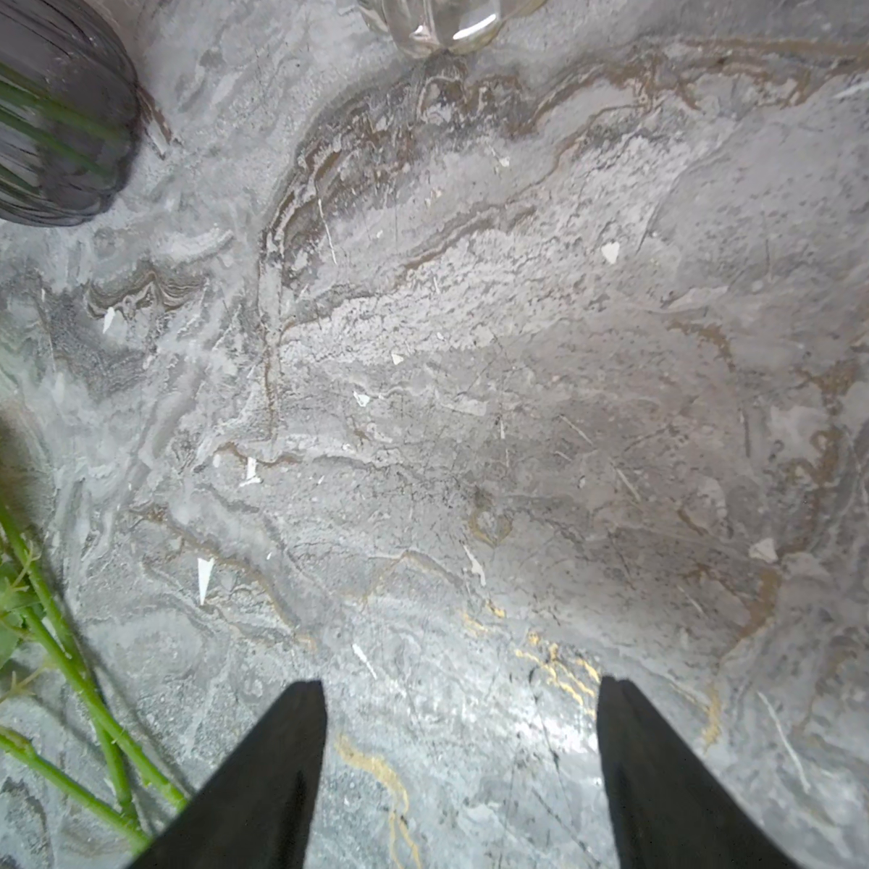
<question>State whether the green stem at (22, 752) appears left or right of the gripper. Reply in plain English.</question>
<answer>From the hand's current position, the green stem at (22, 752) is to the left.</answer>
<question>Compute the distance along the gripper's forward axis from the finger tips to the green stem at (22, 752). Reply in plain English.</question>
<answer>The approach-axis offset between the TCP and the green stem at (22, 752) is 77 millimeters.</answer>
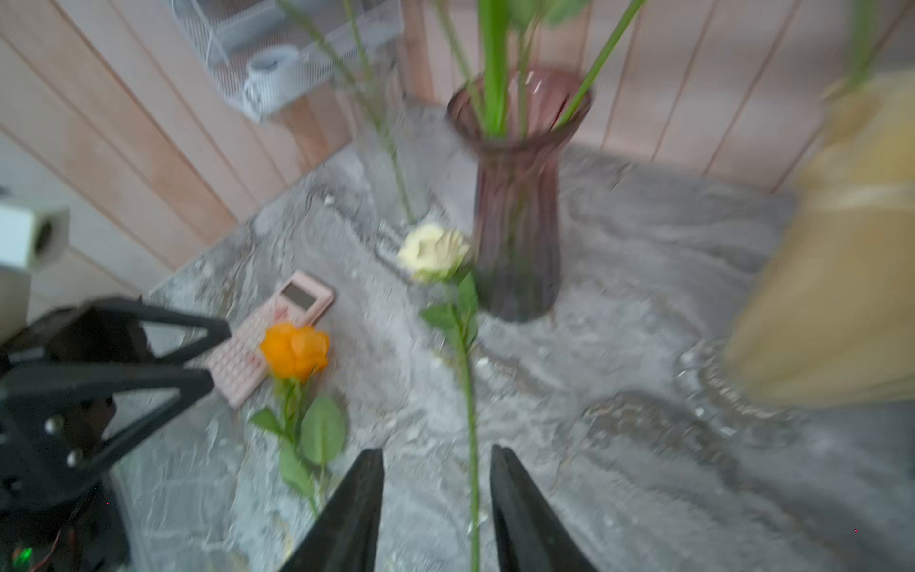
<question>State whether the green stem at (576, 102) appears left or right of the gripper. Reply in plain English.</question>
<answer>From the hand's current position, the green stem at (576, 102) is to the right.</answer>
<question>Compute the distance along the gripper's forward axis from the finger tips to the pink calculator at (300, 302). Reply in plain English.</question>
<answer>The approach-axis offset between the TCP and the pink calculator is 316 millimeters.</answer>
